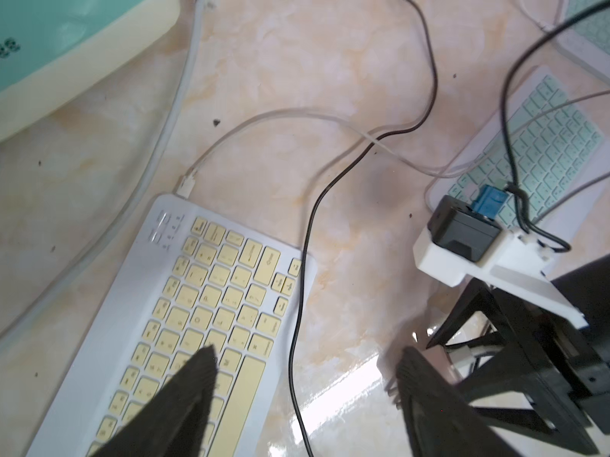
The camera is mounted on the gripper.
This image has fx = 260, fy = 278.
Question: The spot at pixel 335,43 — depth, in cm?
Answer: 26.7 centimeters.

Question: The spot at pixel 260,71 — depth, in cm?
Answer: 24.6 centimeters.

Question: The spot at pixel 595,151 — depth, in cm?
Answer: 31.8 centimeters.

Question: The spot at pixel 39,57 — depth, in cm?
Answer: 17.1 centimeters.

Question: The spot at pixel 23,120 — depth, in cm?
Answer: 18.7 centimeters.

Question: The spot at pixel 119,95 — depth, in cm?
Answer: 21.7 centimeters.

Question: How far is the spot at pixel 119,95 away from the spot at pixel 595,151, in cm?
Answer: 53.4 centimeters.

Question: Between the spot at pixel 335,43 and the spot at pixel 39,57, how far is it, in cm?
Answer: 24.9 centimeters.

